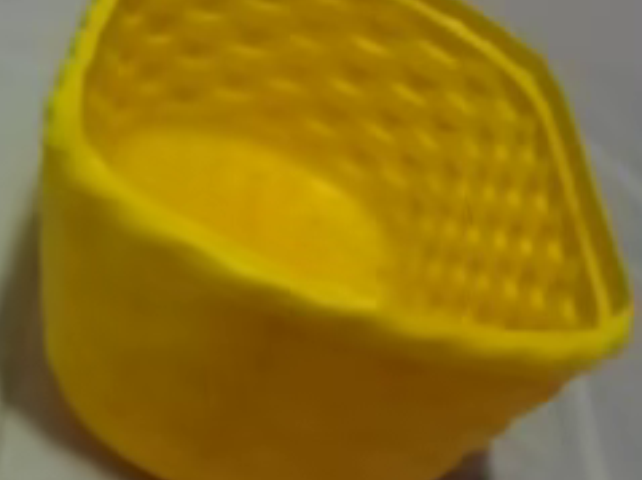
In this image, the depth of the spot at [167, 25] is roughly 40.9 centimetres.
The image puts the spot at [492, 376] at a depth of 27.0 centimetres.
The z-distance from the camera to the spot at [33, 242] is 37.3 centimetres.
